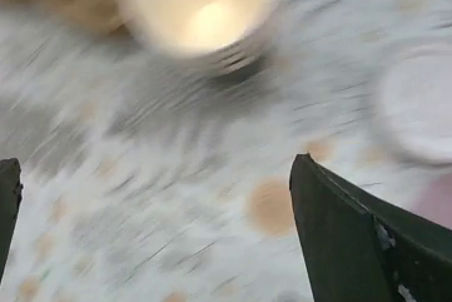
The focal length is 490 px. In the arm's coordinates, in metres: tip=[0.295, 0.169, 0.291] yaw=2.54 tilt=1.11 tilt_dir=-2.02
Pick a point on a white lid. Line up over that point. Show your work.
White lid: at (443, 94)
Going straight down, the gripper lands at: (256, 201)
Error right in the picture ≈ 0.141 m
Error up in the picture ≈ 0.074 m
Picture right, in the arm's axes = (cos(yaw), sin(yaw)) = (cos(2.54), sin(2.54)) = (-0.824, 0.566)
Picture up, in the arm's axes = (-sin(yaw), cos(yaw)) = (-0.566, -0.824)
Move = error right × picture right + error up × picture up = 0.141 × (-0.824, 0.566) + 0.074 × (-0.566, -0.824) = (-0.158, 0.019) m
New position = tip + move = (0.295, 0.169) + (-0.158, 0.019) = (0.137, 0.188) m
Length of the move = √((-0.158)² + 0.019²) = 0.159 m
Lined up to begin with (within 0.02 m)? 0.159 ≥ 0.02, so no
